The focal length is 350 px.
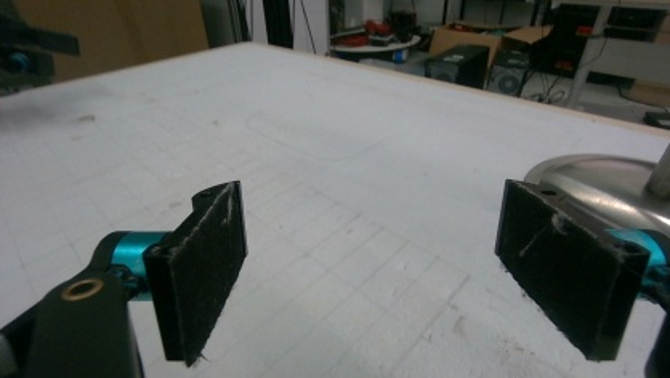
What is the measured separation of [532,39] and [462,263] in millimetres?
2497

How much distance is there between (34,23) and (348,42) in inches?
81.21

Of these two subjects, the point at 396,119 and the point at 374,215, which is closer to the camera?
the point at 374,215

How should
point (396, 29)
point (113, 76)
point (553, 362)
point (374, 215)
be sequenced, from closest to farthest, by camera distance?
point (553, 362), point (374, 215), point (113, 76), point (396, 29)

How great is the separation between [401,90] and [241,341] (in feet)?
1.161

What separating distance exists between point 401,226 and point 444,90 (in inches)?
10.44

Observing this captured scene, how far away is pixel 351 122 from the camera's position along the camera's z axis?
1.170ft

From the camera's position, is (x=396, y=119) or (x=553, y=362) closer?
(x=553, y=362)

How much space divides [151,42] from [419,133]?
1.799 metres

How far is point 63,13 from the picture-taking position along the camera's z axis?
141.9cm

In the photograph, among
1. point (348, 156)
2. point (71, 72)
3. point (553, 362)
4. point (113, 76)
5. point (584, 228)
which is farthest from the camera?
point (71, 72)

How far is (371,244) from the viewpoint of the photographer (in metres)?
0.209

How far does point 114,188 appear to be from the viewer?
10.66 inches

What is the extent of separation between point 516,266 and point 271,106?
0.352 m

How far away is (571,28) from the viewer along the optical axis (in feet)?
7.390

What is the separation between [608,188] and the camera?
0.231m

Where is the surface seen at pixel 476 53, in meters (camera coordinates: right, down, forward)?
(0.685, -0.654, 1.673)

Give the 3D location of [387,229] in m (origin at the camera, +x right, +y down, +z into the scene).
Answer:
(0.033, 0.026, 0.220)

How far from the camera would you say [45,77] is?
1.170 ft

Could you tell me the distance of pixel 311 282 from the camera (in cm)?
18.7

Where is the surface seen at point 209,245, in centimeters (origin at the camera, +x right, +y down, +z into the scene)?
(-2.8, 1.3, 7.8)

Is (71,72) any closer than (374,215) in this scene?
No

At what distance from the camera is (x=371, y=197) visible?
0.248 m
